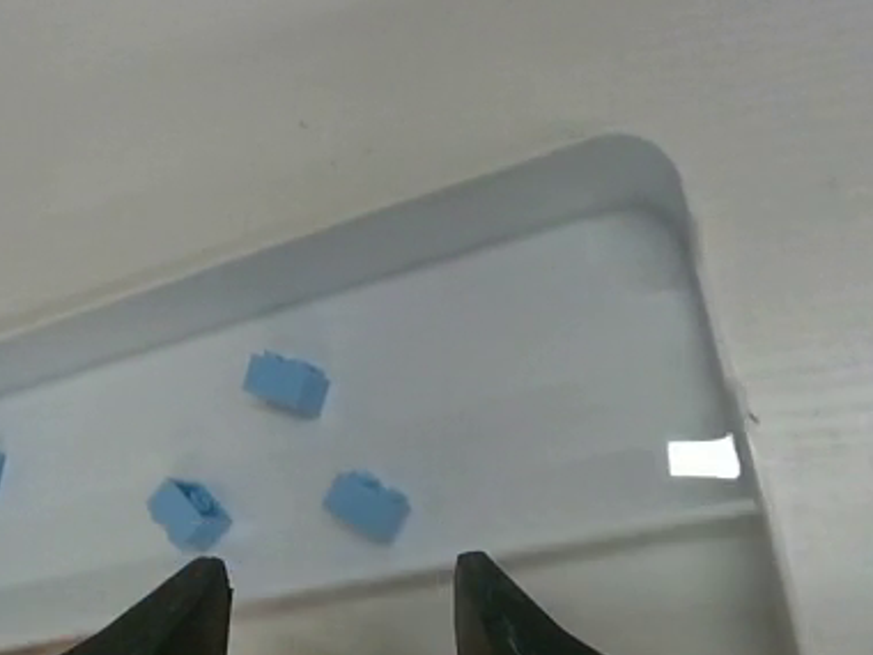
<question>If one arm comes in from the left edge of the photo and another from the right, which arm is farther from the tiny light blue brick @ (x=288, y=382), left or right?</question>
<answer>Right</answer>
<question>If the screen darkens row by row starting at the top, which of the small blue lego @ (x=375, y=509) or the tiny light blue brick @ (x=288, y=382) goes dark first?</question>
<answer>The tiny light blue brick</answer>
